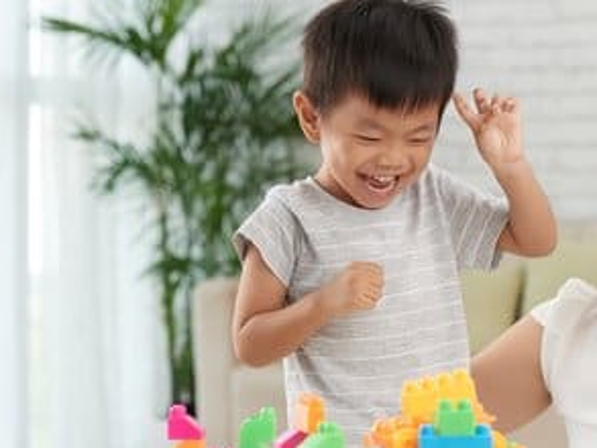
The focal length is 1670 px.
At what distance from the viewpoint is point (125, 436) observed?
5152 millimetres

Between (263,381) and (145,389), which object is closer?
(263,381)

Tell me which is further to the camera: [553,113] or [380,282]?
[553,113]

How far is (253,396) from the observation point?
14.3 ft

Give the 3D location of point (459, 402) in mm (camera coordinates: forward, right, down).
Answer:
(1249, 120, 133)

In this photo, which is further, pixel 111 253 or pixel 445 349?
pixel 111 253

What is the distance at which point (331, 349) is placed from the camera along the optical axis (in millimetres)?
1876

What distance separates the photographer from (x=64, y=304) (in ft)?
15.9

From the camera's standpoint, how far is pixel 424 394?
1261 millimetres

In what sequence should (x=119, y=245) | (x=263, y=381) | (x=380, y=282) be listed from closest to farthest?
(x=380, y=282)
(x=263, y=381)
(x=119, y=245)

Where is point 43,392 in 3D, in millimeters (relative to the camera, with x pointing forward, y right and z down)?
(4873, -732, 484)

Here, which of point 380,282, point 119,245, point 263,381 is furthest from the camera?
point 119,245

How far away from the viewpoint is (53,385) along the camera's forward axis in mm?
4867

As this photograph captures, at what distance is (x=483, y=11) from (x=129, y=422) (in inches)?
65.5

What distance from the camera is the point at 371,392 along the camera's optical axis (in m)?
1.86

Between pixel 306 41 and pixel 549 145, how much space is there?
3.21m

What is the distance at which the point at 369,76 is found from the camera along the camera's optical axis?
1.80 meters

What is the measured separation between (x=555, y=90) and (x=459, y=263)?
309cm

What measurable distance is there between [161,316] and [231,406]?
2.51 ft

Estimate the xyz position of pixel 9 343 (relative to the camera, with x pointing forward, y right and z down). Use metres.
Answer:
(4.72, -0.80, 0.33)

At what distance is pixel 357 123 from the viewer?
180 centimetres

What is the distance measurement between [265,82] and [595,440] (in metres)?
3.58

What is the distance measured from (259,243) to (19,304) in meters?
2.97
